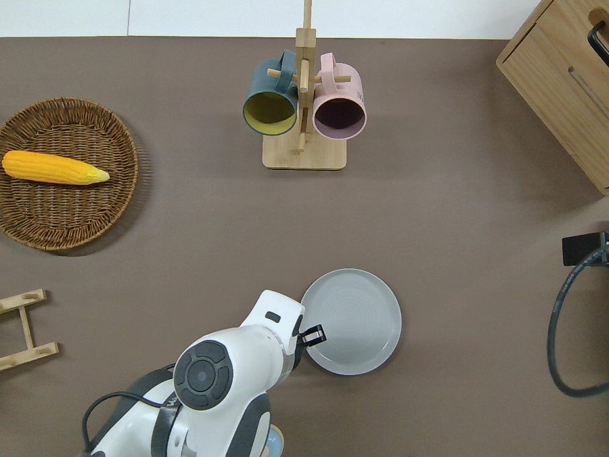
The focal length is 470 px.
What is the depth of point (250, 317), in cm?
64.3
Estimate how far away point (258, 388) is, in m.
0.546
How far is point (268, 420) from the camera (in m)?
0.562
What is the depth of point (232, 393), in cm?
49.4
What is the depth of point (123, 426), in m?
0.530
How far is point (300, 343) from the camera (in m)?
0.699
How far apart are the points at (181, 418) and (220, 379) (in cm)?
9.2
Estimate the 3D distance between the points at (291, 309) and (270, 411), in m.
0.133
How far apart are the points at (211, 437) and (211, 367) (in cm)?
7.8
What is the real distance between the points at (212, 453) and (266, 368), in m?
0.103
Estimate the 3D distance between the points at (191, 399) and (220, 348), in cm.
5.7
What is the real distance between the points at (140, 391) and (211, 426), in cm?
11.7
